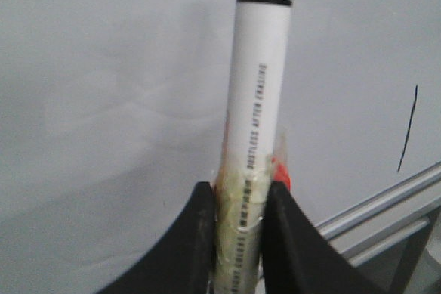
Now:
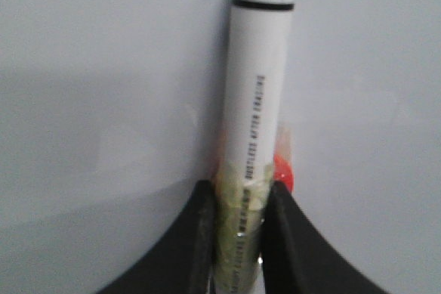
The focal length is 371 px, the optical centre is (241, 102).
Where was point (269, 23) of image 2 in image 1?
moved
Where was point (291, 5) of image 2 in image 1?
moved
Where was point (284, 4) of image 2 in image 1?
moved
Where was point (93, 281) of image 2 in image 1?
[27, 180]
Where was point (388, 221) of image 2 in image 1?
[285, 88]
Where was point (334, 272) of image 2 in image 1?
on the gripper
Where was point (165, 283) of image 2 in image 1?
on the gripper
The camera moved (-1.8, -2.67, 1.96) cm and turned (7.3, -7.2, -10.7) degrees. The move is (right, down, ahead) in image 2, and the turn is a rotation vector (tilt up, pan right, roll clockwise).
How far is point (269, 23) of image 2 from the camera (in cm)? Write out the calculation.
In image 1: it moved, so can't triangulate
Depth ≈ 9.1 cm
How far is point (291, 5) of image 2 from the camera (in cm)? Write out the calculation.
In image 1: it moved, so can't triangulate
Depth ≈ 9.2 cm
